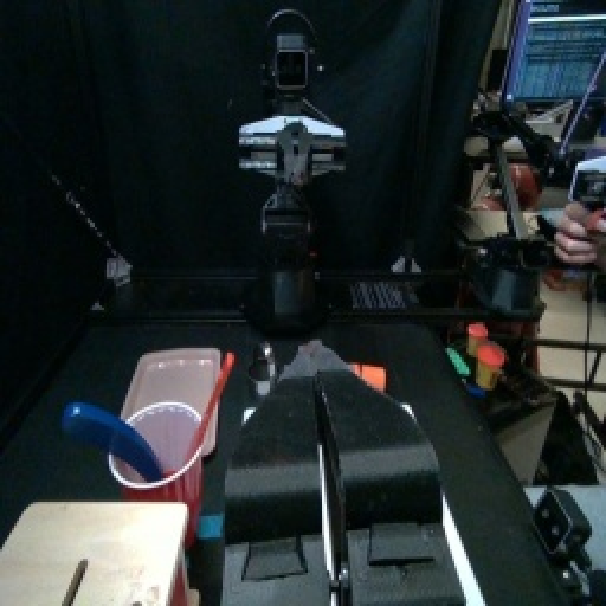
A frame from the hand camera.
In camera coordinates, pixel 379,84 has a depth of 766 mm.
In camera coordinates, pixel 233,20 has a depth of 718 mm.
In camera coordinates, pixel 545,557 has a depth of 404 mm.
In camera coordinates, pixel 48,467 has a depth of 469 mm.
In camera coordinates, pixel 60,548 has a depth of 288 mm.
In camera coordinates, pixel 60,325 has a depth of 644 mm.
